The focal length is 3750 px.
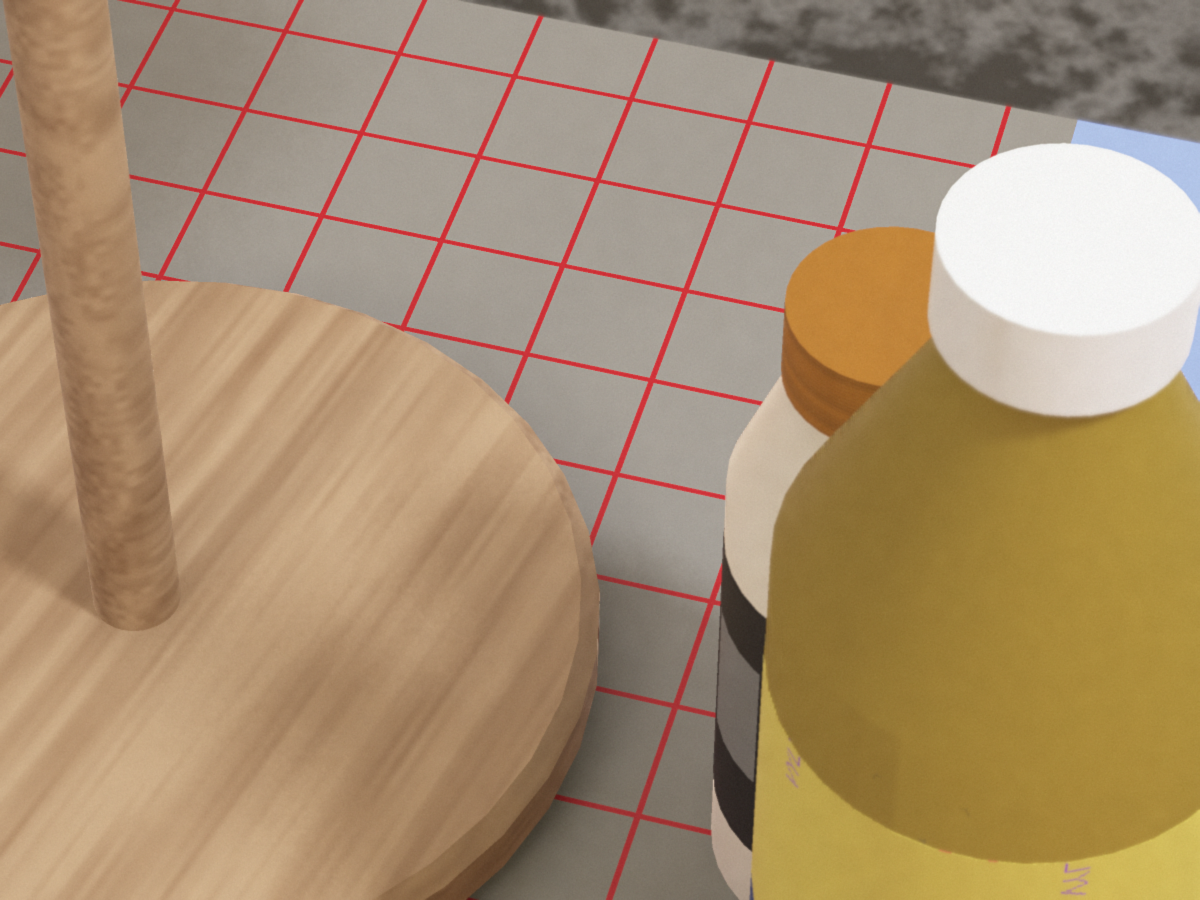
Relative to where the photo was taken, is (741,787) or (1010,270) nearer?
(1010,270)

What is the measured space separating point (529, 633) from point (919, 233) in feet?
0.390

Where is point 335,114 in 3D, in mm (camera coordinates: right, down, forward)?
(-49, -63, 698)

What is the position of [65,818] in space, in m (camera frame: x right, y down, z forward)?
(-0.082, 0.056, 0.572)

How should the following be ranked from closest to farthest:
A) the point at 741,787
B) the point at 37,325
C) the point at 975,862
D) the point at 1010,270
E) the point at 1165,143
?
the point at 1010,270 → the point at 975,862 → the point at 741,787 → the point at 37,325 → the point at 1165,143

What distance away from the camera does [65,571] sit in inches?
23.83

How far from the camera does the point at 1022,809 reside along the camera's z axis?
441 mm

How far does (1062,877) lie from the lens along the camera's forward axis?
0.451 m

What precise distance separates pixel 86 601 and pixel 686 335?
0.123 metres

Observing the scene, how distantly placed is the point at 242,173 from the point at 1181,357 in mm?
303

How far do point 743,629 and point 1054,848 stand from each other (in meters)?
0.096

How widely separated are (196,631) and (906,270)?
0.150m

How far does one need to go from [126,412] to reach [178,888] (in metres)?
0.072

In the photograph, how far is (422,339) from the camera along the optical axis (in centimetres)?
66.0

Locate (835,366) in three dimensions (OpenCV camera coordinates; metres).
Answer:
(0.031, -0.011, 0.492)

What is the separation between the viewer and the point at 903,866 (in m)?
0.456

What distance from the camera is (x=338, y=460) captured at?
62.2cm

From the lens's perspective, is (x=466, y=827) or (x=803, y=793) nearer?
(x=803, y=793)

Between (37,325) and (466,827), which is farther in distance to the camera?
(37,325)

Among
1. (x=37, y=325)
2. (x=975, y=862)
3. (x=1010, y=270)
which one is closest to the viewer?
(x=1010, y=270)

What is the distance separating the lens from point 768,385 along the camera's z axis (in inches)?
25.69

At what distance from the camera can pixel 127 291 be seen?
1.783 feet

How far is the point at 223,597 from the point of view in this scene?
602 millimetres
